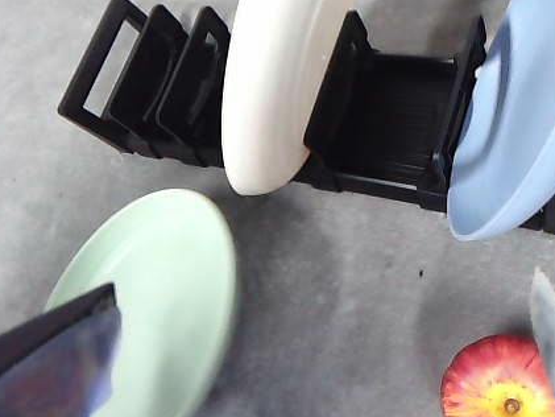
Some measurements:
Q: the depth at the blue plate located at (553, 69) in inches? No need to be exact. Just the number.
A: 13
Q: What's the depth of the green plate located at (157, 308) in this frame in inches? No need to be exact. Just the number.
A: 18
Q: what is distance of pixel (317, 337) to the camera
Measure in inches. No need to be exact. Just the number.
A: 16
